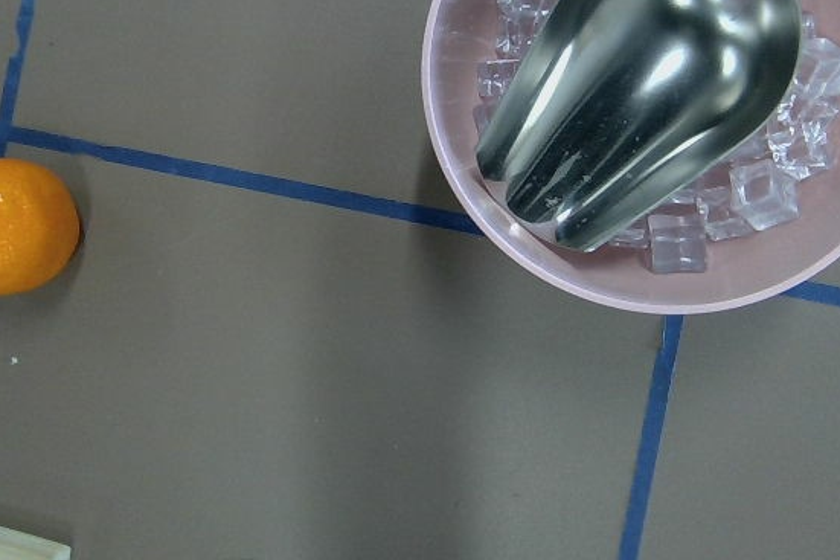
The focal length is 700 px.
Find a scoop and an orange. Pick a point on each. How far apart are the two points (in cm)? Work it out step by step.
Scoop: pixel (660, 60), depth ≈ 29.8 cm
Orange: pixel (0, 220), depth ≈ 36.6 cm
Offset across the image ≈ 32.7 cm
Depth offset = 36.6 − 29.8 = 6.8 cm
Total distance = √(offset across the image² + depth offset²) = √(32.7² + 6.8²) = 33.4 cm
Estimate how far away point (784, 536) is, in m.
0.365
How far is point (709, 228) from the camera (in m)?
0.329
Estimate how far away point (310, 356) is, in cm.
39.8
